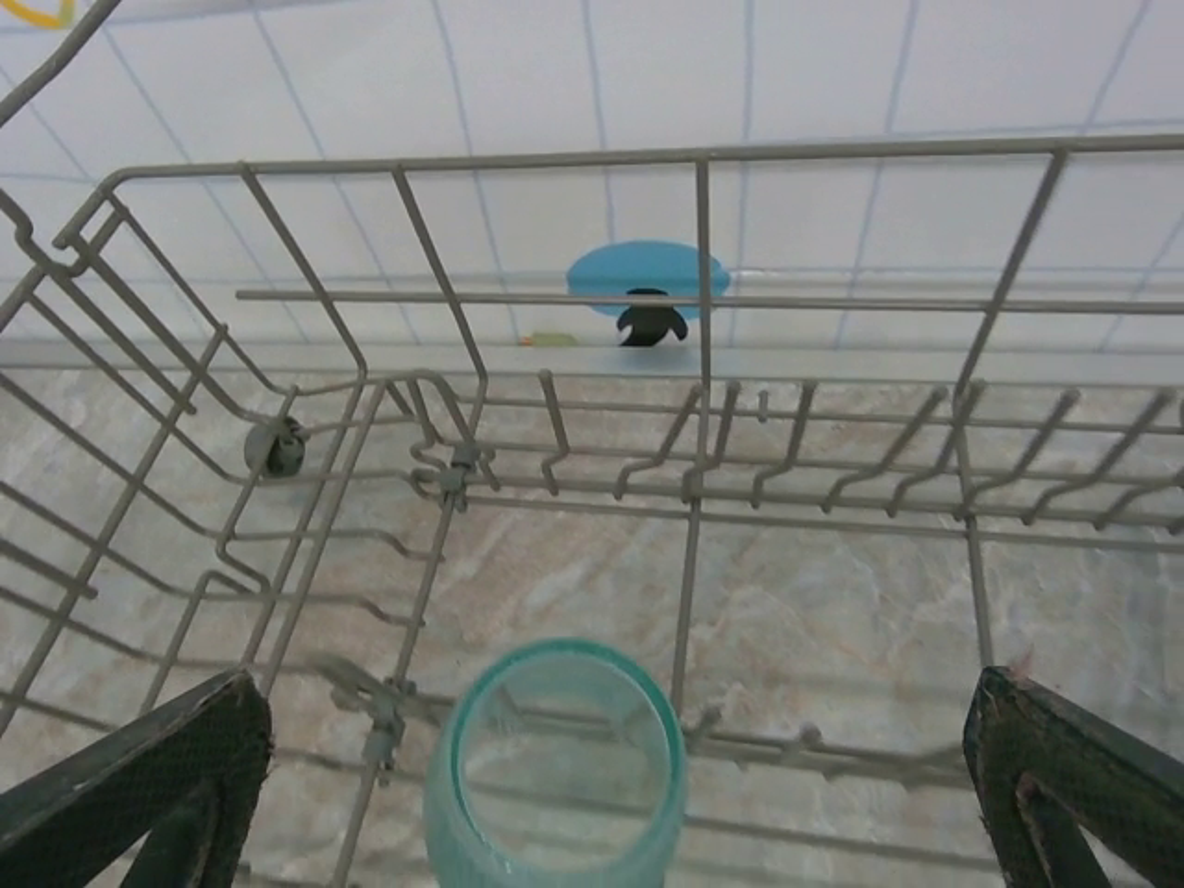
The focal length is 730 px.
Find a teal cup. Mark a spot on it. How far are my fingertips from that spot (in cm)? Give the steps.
Where the fingertips would meet: pixel (614, 709), depth ≈ 9.5 cm
Teal cup: pixel (555, 768), depth ≈ 29.0 cm
Ahead = object depth - fingertip depth = 29.0 - 9.5 = 19.5 cm
Right of the fingertips ≈ -1.9 cm
Down from the fingertips ≈ 9.5 cm
Distance = sqrt(ahead^2 + right^2 + down^2) = sqrt(19.5^2 + (-1.9)^2 + 9.5^2) = 21.8 cm
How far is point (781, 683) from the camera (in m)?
0.298
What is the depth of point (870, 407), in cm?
37.0
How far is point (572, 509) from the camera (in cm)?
35.7
